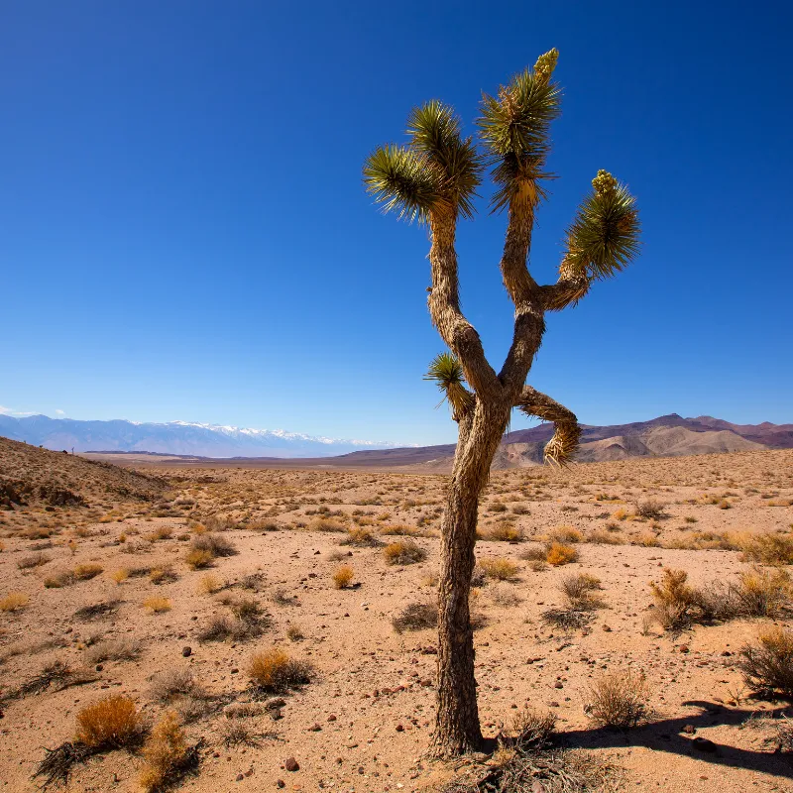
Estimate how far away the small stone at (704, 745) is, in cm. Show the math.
Endpoints: (691, 741), (717, 750)
Real size ~ 26.4 cm
Apparent size = sqrt((717 - 691)**2 + (750 - 741)**2) = 28 px
Focal length ~ 450 px
Distance = focal length * real size / apparent size = 450 * 26.4 / 28 = 424.3 cm
